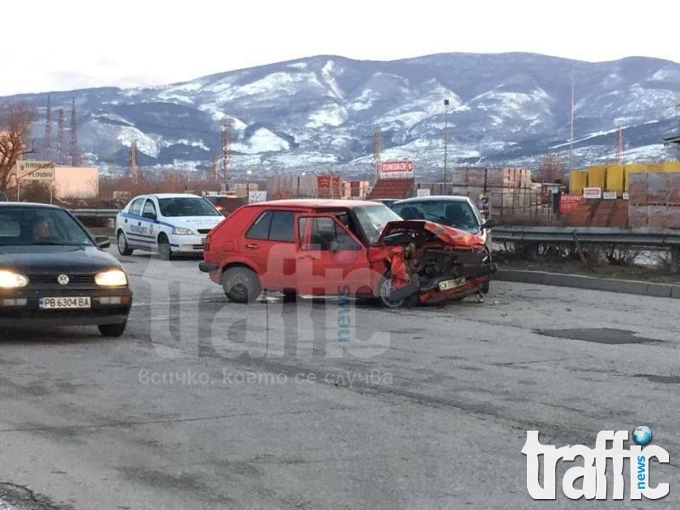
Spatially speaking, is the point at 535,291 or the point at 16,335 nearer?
the point at 16,335

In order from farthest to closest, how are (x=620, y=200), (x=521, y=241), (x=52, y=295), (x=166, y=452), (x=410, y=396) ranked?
(x=620, y=200), (x=521, y=241), (x=52, y=295), (x=410, y=396), (x=166, y=452)

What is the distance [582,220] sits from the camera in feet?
137

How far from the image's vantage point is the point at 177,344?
1071 cm

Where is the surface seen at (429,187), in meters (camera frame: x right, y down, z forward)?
(5.86, -4.42, 64.88)

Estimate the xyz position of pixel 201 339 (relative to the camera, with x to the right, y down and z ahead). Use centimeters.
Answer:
(-155, 95, 1114)

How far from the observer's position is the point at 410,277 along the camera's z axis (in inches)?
545

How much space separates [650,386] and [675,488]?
2940 mm

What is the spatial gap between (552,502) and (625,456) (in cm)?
105

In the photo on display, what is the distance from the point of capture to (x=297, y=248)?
46.2 ft

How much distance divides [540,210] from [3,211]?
4067cm

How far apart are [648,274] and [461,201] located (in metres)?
3.53

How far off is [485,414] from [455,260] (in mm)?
6684

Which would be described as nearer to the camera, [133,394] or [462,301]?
[133,394]

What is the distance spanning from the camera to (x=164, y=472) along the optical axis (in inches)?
233

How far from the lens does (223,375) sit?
8.98 metres

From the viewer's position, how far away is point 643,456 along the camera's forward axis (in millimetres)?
6152

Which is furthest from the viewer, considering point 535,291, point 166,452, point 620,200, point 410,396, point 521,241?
point 620,200

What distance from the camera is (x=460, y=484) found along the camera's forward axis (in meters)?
5.64

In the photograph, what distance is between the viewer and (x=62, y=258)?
1067 cm

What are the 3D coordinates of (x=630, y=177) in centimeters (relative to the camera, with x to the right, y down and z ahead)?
(851, -228, 2909)

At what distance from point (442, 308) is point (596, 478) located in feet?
27.2

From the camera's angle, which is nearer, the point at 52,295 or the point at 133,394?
the point at 133,394
